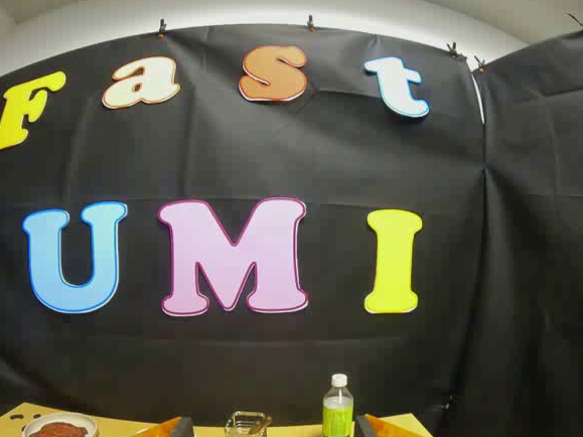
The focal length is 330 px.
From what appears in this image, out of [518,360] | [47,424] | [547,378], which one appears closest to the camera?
[47,424]

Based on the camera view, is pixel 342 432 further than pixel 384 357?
No

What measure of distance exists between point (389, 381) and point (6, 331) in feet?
3.93

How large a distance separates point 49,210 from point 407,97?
1.16 meters

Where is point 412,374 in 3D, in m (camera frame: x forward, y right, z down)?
(0.835, 0.372, 0.513)

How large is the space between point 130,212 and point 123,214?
0.02 meters

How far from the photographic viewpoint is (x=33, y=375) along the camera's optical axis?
662 mm

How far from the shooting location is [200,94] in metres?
0.89

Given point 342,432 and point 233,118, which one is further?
point 233,118

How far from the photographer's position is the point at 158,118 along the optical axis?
2.812ft

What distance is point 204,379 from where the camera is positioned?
0.73 meters

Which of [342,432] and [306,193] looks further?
[306,193]

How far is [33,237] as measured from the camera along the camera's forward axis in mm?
739

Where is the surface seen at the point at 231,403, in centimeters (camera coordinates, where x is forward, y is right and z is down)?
(72.6, -16.0, 54.8)

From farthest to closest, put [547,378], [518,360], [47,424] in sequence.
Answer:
[518,360], [547,378], [47,424]

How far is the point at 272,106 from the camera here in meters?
0.91

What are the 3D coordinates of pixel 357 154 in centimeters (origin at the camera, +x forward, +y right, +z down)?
(92.3, 18.7, -21.6)

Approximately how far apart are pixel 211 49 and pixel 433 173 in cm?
82.7

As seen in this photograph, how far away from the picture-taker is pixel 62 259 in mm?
740

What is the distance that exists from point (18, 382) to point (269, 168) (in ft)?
3.58

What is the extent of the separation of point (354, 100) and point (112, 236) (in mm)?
825

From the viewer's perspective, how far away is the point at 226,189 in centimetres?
83.9

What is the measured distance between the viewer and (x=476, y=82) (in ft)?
3.52
